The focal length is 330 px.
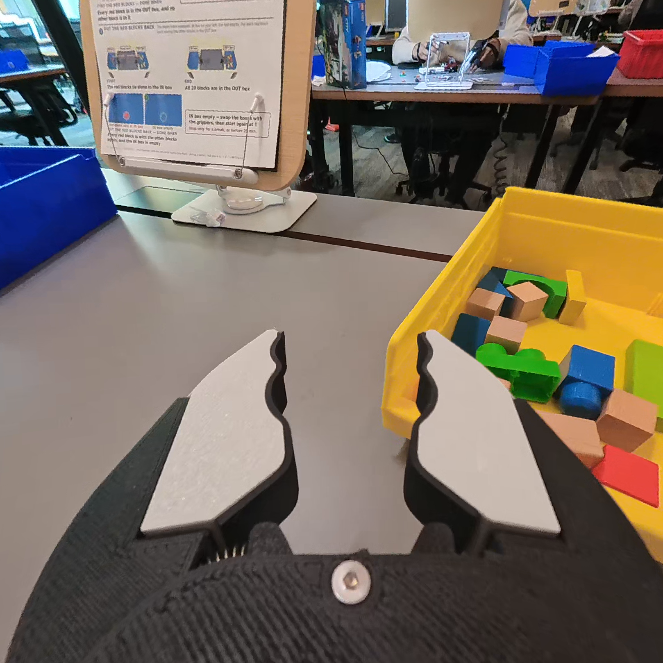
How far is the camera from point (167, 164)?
47.3 cm

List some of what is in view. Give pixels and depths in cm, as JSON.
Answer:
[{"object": "yellow box", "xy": [596, 231], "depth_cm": 32.9}, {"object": "blue box", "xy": [21, 210], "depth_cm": 48.3}, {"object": "grey table", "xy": [171, 321], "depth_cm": 39.7}]

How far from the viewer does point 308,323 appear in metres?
0.375

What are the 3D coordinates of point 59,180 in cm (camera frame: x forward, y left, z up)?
(52.8, 39.7, 21.8)

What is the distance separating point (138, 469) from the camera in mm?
72

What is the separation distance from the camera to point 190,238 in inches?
21.63

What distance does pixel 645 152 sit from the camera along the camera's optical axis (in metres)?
1.521

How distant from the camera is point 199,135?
46.6cm

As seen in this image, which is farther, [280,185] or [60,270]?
[60,270]

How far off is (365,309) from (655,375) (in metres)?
0.270

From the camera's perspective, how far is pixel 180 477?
0.070m

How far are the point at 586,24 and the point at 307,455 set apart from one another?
4.485 m

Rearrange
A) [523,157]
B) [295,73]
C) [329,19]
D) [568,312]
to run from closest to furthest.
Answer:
[568,312] → [295,73] → [329,19] → [523,157]

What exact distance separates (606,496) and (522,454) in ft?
0.053

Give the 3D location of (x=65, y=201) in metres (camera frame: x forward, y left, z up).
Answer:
(0.541, 0.400, 0.193)

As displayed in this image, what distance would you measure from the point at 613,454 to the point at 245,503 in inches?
9.80

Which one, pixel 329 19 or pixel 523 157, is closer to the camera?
pixel 329 19

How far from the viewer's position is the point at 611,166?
8.766 ft
